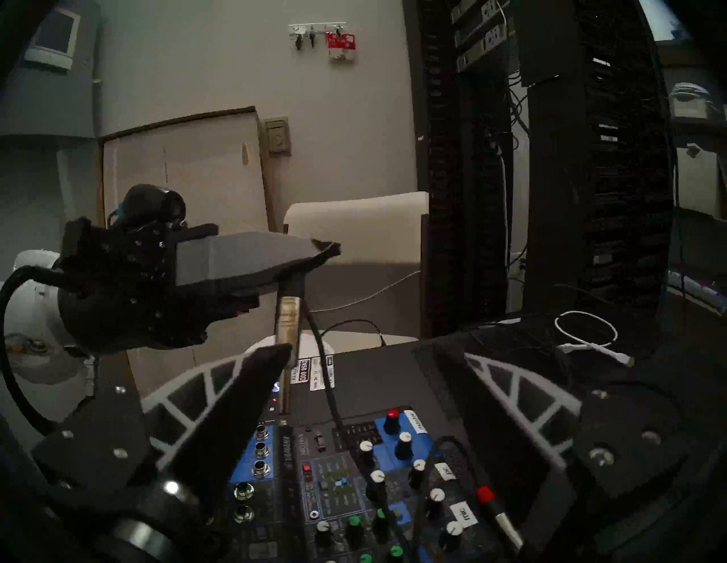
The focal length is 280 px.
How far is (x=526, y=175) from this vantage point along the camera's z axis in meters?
1.18

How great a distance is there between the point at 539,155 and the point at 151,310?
604 mm

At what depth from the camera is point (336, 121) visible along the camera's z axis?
102.0cm

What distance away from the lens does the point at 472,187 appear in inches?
39.68

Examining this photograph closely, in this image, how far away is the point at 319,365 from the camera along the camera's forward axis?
37.6 centimetres

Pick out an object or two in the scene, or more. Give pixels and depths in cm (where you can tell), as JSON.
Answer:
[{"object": "aux cable", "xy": [288, 327]}, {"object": "mixer", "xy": [354, 479], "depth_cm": 18.3}]

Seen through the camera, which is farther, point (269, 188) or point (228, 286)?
point (269, 188)

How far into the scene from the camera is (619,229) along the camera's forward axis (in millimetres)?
424

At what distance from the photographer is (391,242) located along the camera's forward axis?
0.81 meters

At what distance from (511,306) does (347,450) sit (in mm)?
1354

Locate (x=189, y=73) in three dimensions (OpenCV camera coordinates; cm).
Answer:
(-63.7, -75.6, 87.9)

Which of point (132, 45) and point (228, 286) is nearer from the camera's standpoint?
point (228, 286)

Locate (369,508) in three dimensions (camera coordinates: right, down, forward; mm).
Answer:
(6, 154, 162)

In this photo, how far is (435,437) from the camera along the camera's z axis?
250 mm

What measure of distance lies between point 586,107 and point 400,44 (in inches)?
36.05

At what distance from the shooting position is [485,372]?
0.09 m

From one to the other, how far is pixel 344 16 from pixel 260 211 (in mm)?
820

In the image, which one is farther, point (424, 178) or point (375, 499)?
point (424, 178)
